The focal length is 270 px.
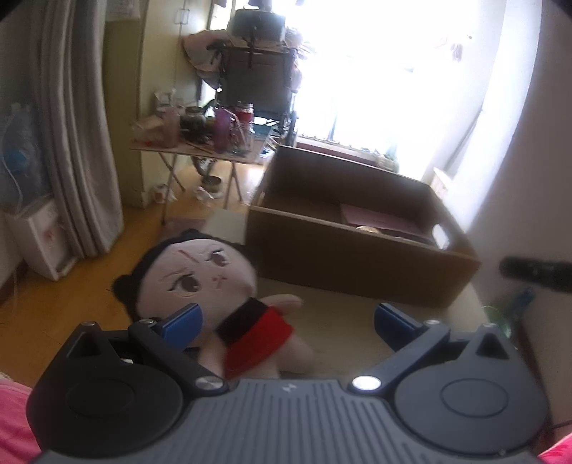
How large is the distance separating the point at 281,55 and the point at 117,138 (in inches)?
40.55

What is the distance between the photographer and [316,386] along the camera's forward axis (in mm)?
62

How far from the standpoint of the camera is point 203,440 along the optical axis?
0.042 meters

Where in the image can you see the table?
(340,339)

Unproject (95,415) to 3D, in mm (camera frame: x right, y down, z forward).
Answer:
(-46, 38, 41)

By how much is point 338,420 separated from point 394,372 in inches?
1.07

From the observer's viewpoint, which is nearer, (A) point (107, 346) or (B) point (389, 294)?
(A) point (107, 346)

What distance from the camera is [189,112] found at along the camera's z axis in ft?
3.641

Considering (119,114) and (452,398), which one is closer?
(452,398)

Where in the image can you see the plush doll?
(200, 282)

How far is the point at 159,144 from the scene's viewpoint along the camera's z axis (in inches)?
42.80

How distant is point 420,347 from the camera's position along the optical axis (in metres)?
0.080

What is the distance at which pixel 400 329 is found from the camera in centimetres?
11.0

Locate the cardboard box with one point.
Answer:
[350,257]

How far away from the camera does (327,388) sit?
0.201 ft

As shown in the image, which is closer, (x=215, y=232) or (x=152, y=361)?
(x=152, y=361)

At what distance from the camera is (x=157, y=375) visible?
0.061 metres

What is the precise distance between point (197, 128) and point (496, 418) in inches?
52.90

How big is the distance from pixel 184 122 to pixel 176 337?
127.0 cm

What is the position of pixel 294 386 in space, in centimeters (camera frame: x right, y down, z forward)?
(0.1, 3.4, 6.2)
